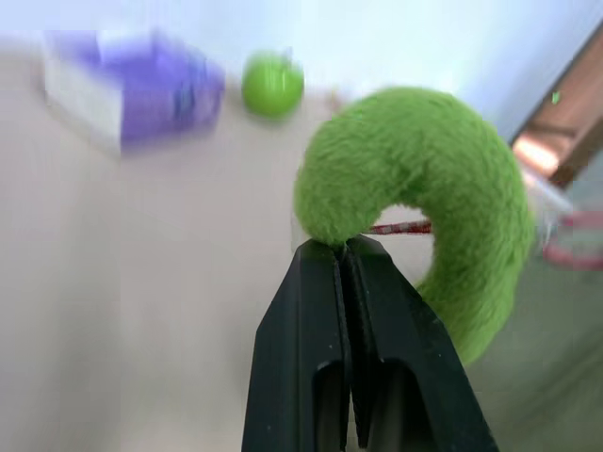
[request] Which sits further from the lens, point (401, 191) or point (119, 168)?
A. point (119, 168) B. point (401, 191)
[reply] A
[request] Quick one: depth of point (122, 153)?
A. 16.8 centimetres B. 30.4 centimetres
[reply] B
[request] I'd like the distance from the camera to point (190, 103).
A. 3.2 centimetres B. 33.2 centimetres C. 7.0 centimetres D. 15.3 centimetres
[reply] B
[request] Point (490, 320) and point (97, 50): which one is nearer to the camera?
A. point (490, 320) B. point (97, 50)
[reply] A
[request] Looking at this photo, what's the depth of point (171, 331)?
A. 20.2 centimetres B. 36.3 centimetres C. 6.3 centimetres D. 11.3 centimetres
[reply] A
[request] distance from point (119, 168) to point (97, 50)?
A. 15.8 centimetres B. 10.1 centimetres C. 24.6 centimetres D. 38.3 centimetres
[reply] B
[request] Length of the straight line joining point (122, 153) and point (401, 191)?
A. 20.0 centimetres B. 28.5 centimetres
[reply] B
